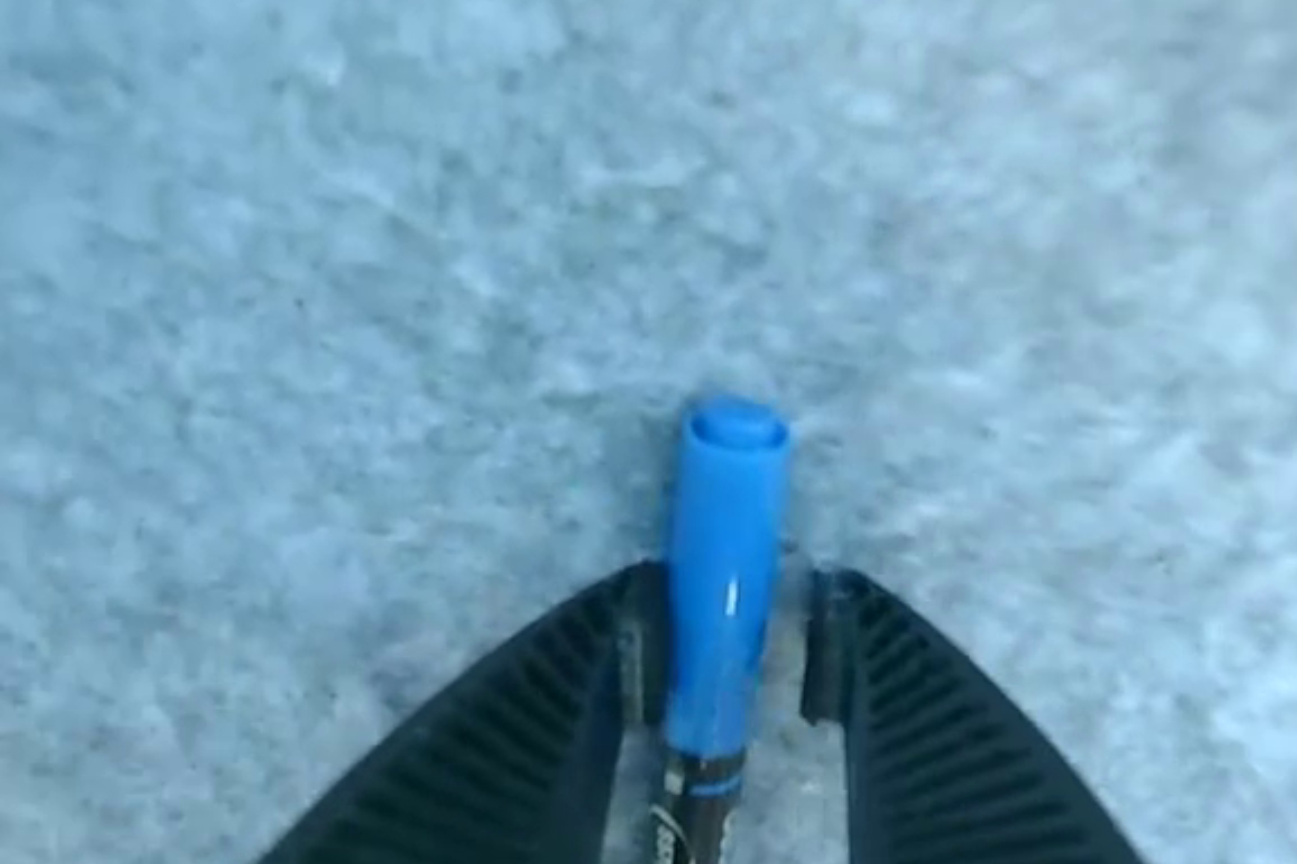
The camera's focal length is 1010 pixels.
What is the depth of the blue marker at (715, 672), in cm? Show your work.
Real size: about 1.0 cm
Endpoints: (670, 667), (757, 677)
Size in the image = sqrt((757 - 670)^2 + (677 - 667)^2) = 88 px
Depth = focal length * real size / size in the image = 1010 * 1.0 / 88 = 11.5 cm
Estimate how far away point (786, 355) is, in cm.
11.5
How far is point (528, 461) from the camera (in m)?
0.121
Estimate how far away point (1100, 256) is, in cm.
11.0
